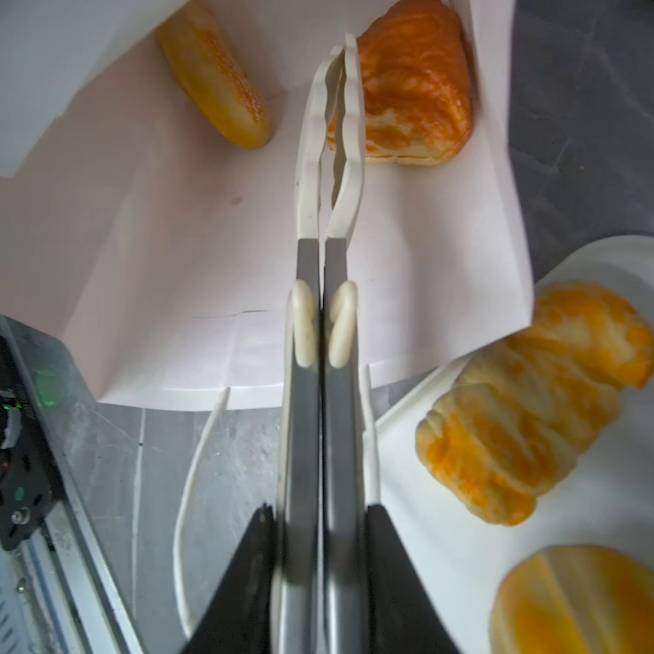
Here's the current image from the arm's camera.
Question: Someone ordered these by distance from the lens, farthest first: the ridged loaf, then the seeded bagel. Is that wrong or correct?
Answer: Wrong

Question: Which has fewer pixel columns between it and the image's left edge: the rounder bun or the seeded bagel?
Answer: The seeded bagel

Question: To set a cup at the far right of the pair in the image, next to which object should it go, the ridged loaf or the brown triangular pastry?
Answer: The ridged loaf

Question: Counting sideways only, which of the ridged loaf or the seeded bagel sits farther from the right side of the frame?
Answer: The seeded bagel

Question: Which half of the picture (left or right) would you mask so that the rounder bun stays visible?
Answer: Left

Question: Which would a tape measure from the camera show a bigger reading for, the seeded bagel or the ridged loaf?
Answer: The seeded bagel

